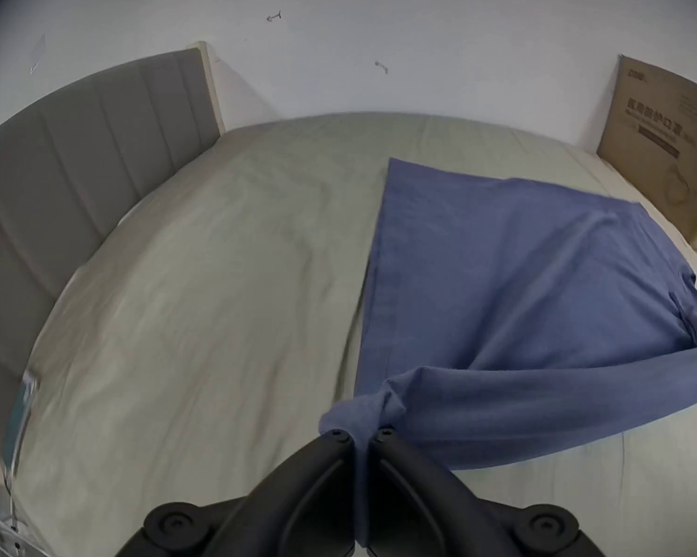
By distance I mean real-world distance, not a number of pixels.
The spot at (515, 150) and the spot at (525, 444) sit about 66.4 centimeters from each other.
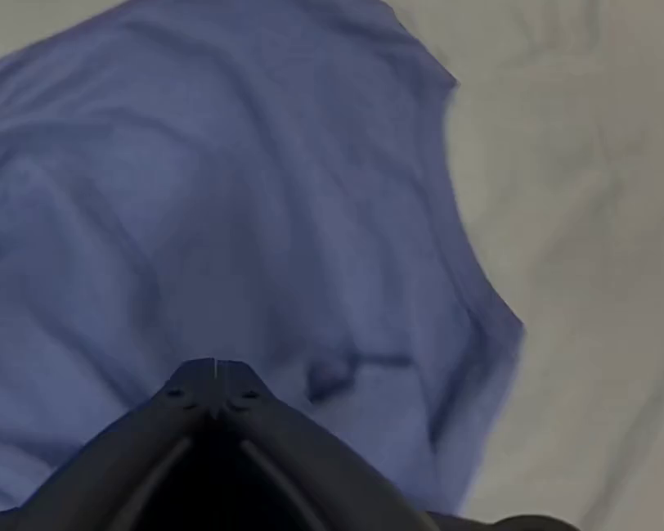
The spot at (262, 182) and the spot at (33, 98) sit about 23.9 centimeters from each other.
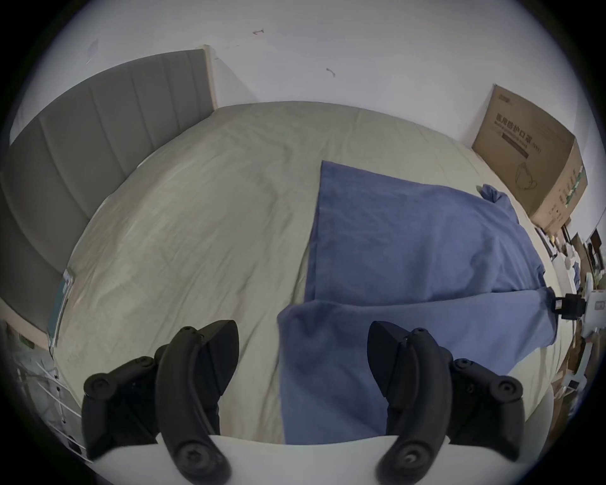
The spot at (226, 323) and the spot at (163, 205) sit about 25.6 centimeters from each other.
